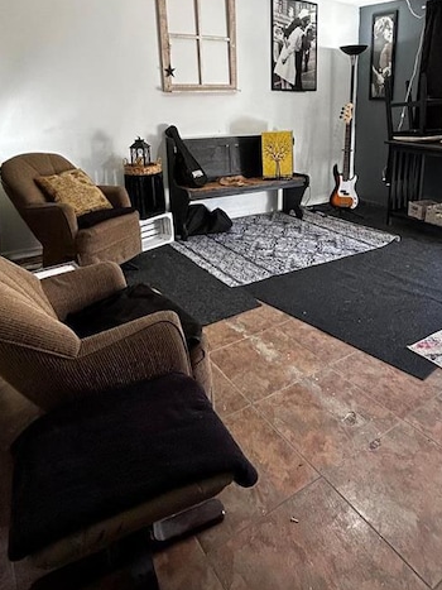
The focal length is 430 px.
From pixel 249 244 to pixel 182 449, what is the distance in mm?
2750

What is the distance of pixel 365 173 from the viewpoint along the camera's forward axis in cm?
490

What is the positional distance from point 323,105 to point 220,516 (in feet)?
14.1

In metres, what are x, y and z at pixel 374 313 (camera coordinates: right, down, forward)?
(0.94, 0.10, 2.61)

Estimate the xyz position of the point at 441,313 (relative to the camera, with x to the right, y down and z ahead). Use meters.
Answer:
(1.35, 0.11, 2.56)

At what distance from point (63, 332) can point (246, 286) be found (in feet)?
6.06

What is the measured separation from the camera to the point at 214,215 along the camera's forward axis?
13.5 ft

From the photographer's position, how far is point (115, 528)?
1146 millimetres

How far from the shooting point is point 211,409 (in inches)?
54.4

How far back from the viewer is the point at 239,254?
3.61 meters

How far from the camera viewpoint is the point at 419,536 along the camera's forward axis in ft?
4.77

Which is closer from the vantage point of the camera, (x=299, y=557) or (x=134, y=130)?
(x=299, y=557)

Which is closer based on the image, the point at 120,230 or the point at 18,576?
the point at 18,576

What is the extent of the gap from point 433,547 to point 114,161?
135 inches

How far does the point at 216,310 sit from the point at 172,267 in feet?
2.52

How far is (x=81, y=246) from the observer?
2901 millimetres

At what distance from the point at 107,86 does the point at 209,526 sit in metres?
3.26

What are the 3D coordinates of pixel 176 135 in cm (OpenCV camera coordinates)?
(-40, -145, 379)

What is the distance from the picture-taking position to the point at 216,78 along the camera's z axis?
12.7 ft

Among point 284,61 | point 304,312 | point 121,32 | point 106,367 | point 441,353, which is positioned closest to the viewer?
point 106,367

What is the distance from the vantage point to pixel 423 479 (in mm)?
1619

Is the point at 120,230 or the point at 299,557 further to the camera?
the point at 120,230

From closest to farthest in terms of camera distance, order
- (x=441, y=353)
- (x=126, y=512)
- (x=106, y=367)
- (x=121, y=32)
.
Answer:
(x=126, y=512)
(x=106, y=367)
(x=441, y=353)
(x=121, y=32)
